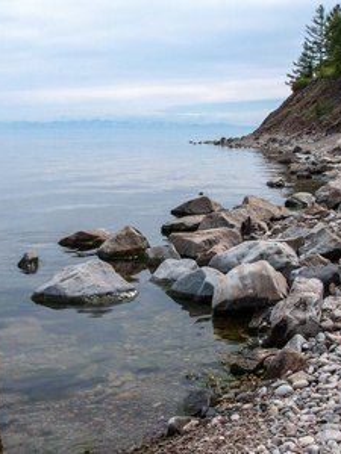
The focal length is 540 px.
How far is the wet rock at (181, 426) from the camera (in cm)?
694.1
